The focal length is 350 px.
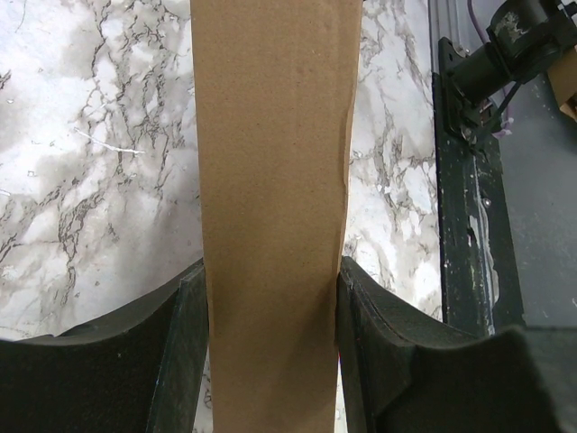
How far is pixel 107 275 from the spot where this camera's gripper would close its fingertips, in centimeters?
11.2

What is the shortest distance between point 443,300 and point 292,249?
27.0 cm

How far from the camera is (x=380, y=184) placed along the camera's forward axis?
13.82 inches

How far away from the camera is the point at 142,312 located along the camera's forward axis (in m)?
0.087

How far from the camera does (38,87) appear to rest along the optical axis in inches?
8.60

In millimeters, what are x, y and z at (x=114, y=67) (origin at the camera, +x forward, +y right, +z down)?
(250, -127, -110)

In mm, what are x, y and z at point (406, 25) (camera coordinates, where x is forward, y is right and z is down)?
(511, 167, -285)

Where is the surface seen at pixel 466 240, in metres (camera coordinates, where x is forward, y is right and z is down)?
(0.393, 0.195, 0.021)

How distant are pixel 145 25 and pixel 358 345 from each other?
291 mm

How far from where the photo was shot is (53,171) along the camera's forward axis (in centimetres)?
20.6

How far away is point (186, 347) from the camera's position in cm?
10.5

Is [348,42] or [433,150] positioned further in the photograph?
[433,150]

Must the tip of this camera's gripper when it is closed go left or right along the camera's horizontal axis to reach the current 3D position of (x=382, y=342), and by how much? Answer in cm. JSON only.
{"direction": "right", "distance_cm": 2.7}

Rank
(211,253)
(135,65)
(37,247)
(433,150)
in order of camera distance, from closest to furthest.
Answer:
(211,253) < (37,247) < (135,65) < (433,150)

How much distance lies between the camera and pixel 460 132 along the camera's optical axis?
46.1 centimetres

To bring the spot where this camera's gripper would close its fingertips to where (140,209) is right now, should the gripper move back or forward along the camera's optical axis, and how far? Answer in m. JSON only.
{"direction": "forward", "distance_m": 0.074}

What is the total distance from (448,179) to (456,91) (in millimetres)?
150

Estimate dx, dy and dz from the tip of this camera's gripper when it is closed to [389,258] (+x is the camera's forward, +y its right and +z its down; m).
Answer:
(0.173, 0.096, 0.015)

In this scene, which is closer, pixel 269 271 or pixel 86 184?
pixel 269 271

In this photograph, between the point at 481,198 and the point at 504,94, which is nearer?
the point at 481,198

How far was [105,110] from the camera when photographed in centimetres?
23.5

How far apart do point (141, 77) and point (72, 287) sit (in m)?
0.157

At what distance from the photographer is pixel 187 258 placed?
228 mm

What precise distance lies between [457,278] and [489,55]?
0.967ft

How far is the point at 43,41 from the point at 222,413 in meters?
0.254

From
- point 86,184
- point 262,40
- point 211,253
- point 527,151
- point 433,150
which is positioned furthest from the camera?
point 527,151

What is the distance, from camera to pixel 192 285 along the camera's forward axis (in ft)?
0.368
